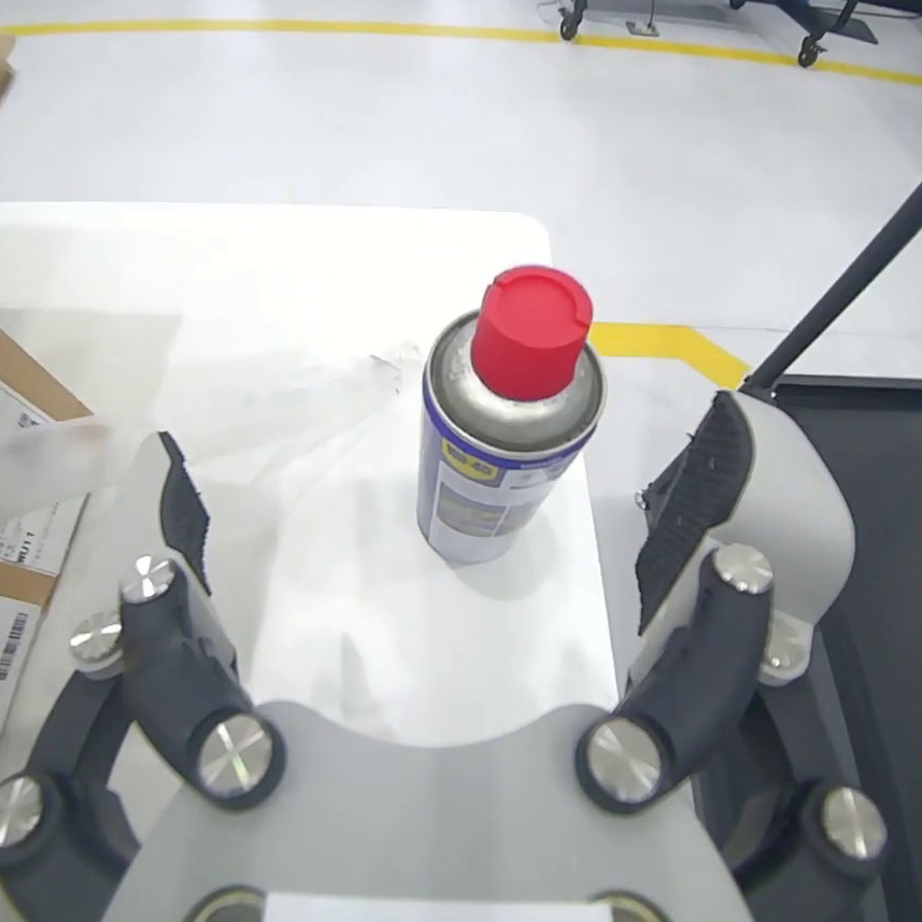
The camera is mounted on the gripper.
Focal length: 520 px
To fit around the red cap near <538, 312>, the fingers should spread 31 mm.
